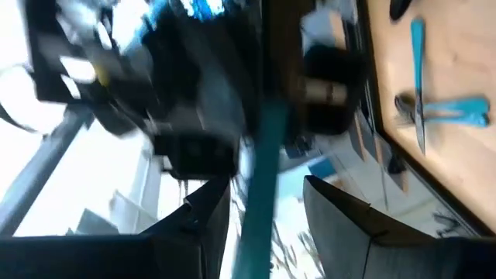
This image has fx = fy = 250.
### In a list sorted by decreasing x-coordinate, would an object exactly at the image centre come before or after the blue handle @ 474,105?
after

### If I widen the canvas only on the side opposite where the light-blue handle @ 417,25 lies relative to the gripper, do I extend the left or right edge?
left

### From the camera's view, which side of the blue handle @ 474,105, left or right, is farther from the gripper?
right

